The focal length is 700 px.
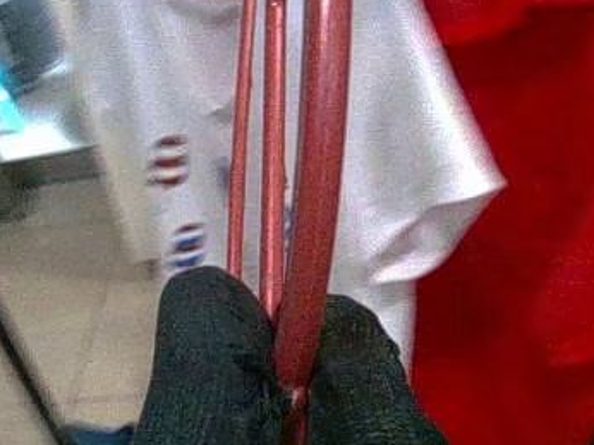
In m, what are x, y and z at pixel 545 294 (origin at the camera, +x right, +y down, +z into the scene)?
(0.162, 0.049, 0.481)

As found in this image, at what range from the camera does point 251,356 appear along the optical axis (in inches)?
2.80

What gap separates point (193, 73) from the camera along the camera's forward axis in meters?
0.538

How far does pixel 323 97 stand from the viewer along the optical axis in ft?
0.223

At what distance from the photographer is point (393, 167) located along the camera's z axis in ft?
1.418

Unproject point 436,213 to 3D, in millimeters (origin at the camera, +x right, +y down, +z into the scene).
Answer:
(83, -4, 432)

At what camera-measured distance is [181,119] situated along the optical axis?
57.5cm

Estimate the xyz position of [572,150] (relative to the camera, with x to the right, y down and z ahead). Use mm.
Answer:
(164, -43, 444)

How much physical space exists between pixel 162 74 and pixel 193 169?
0.088 m

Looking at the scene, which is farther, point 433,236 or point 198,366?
point 433,236

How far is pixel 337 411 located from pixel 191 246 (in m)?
0.600

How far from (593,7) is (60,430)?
24.71 inches

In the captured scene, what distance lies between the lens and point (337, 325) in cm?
8.1

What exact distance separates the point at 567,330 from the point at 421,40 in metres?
0.224

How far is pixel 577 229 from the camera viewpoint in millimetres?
448

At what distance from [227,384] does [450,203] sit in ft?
1.204

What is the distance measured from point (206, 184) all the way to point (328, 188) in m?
0.543

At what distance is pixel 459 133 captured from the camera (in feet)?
1.289

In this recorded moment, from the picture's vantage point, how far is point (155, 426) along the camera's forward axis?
6.4cm
